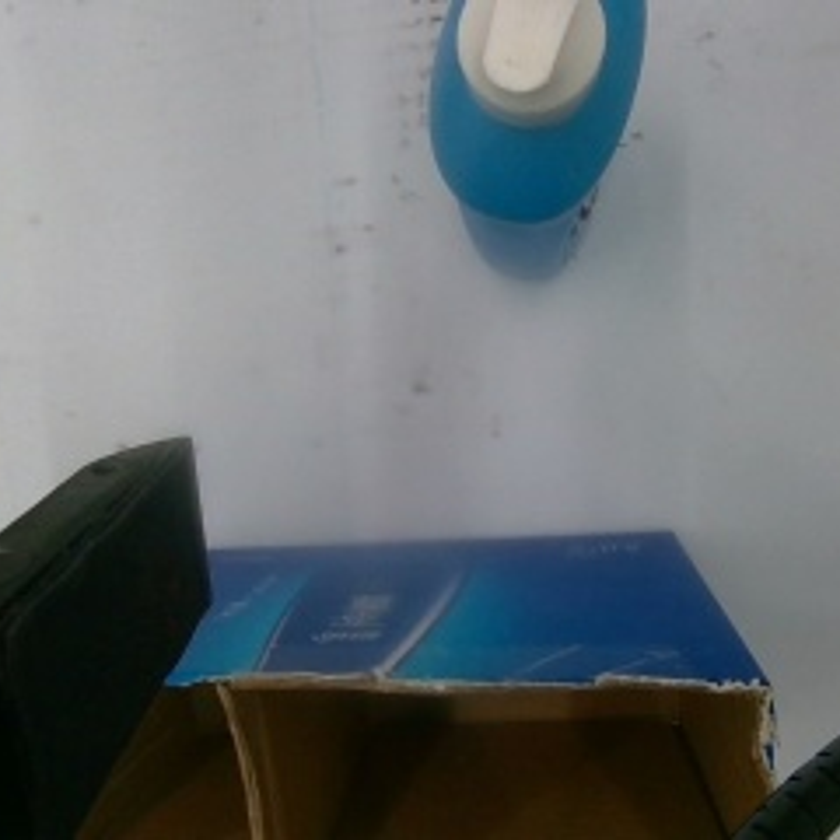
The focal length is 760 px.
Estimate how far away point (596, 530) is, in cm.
38.3
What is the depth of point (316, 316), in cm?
38.6
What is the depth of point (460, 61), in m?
0.18
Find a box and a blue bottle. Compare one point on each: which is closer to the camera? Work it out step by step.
Box: at (509, 666), depth ≈ 22.4 cm
Blue bottle: at (537, 68), depth ≈ 17.5 cm
Compare the depths: 17.5 < 22.4
Closer: blue bottle
